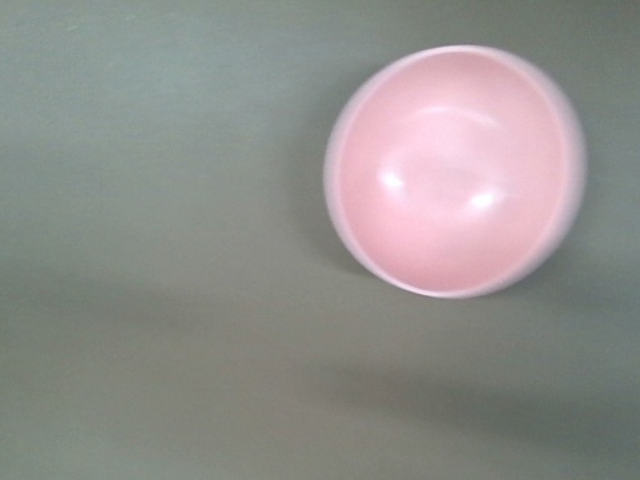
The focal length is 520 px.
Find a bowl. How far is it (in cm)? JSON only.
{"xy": [454, 174], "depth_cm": 32.5}
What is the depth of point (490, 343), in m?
0.36
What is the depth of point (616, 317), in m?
0.35
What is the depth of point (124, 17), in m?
0.33
